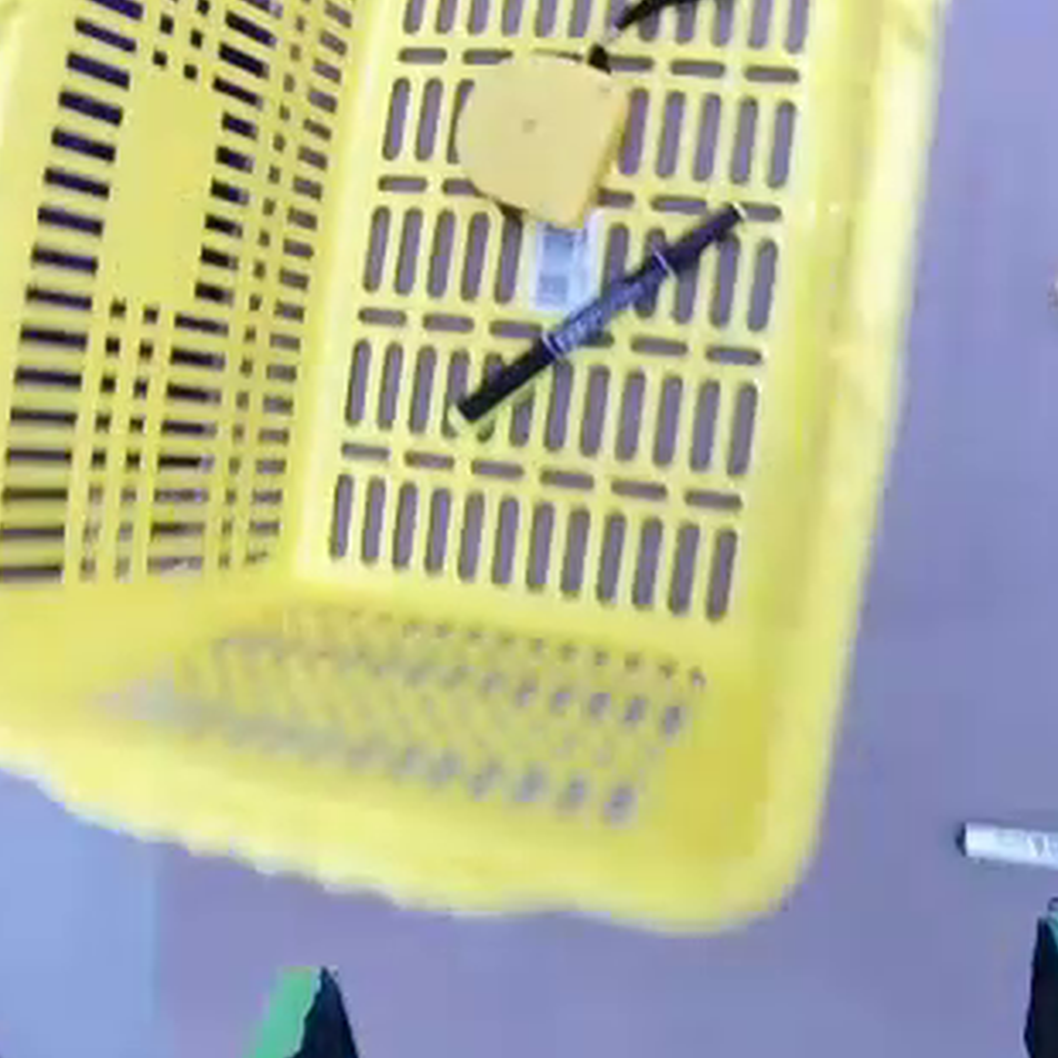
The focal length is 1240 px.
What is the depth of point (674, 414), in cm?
45.0
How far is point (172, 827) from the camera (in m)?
0.299
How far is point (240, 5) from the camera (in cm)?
38.1
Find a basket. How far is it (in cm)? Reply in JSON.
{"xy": [288, 626], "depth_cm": 43.4}
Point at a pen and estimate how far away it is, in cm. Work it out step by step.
Position in the image: (684, 250)
Edge pixels: (463, 417), (737, 209)
Apparent span = sqrt((737 - 463)^2 + (417 - 209)^2) = 344 px
Real span ≈ 12.7 cm
Distance = focal length * real span / apparent span = 1240 * 12.7 / 344 = 45.8 cm
